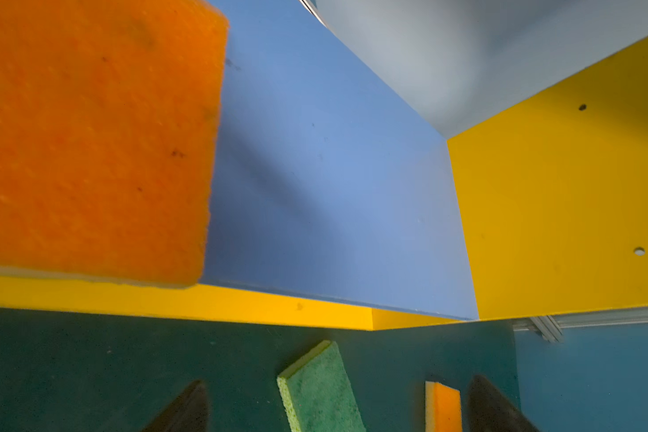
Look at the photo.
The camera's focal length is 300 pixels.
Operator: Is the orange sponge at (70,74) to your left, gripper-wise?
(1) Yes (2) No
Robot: 1
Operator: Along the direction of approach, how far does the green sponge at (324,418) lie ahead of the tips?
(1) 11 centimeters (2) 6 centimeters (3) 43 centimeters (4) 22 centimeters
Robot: 1
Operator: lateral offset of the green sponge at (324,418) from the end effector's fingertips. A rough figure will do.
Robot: left by 1 centimeter
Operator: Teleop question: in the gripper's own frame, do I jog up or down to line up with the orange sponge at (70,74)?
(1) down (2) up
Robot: 2
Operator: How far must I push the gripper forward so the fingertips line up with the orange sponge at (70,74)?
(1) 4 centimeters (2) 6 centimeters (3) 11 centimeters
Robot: 1
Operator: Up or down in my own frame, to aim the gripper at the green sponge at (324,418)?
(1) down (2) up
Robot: 1
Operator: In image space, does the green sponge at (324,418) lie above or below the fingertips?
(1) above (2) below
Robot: 2
